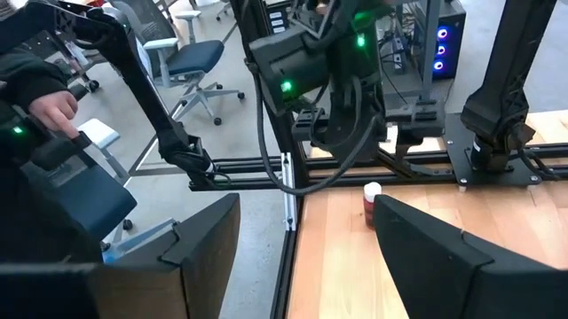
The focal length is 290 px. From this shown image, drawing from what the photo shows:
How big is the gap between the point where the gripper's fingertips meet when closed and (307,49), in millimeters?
204

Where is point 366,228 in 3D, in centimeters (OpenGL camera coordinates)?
(15.3, -12.9, -52.7)

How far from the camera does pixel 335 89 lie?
30.8cm

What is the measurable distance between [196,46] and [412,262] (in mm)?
2802

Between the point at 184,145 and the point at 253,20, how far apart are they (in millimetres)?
326

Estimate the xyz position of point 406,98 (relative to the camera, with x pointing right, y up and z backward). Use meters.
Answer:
(0.799, 0.381, -1.859)

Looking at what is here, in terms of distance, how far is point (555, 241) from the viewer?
1.415 ft

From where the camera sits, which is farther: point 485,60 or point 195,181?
point 485,60

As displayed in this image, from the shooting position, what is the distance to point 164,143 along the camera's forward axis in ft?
2.015

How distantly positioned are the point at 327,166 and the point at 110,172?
1.397 m

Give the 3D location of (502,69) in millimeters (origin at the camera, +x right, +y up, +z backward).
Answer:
(313, 125, -405)

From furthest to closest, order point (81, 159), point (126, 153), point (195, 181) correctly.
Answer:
point (126, 153), point (81, 159), point (195, 181)

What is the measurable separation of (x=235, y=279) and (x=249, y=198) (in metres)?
0.520

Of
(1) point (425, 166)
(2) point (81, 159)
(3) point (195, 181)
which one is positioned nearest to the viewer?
(1) point (425, 166)

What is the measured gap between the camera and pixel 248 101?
2689 millimetres

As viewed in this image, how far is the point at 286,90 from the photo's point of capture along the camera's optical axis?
0.928 ft

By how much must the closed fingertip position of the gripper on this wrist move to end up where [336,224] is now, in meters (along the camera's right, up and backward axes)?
(0.093, -0.109, -0.440)

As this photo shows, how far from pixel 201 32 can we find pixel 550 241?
490.6cm

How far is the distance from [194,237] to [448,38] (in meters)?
2.347

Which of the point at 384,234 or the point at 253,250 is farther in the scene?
the point at 253,250

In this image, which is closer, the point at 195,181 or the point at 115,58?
the point at 115,58

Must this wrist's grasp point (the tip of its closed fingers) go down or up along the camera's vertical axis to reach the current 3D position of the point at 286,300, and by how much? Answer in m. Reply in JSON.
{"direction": "down", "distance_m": 0.217}

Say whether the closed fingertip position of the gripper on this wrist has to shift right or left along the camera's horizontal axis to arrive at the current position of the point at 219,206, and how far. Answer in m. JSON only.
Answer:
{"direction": "left", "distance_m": 0.030}

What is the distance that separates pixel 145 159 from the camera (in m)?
2.437

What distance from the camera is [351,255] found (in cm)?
49.8

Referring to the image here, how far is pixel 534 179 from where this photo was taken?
19.06 inches

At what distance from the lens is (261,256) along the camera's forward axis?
4.883 feet
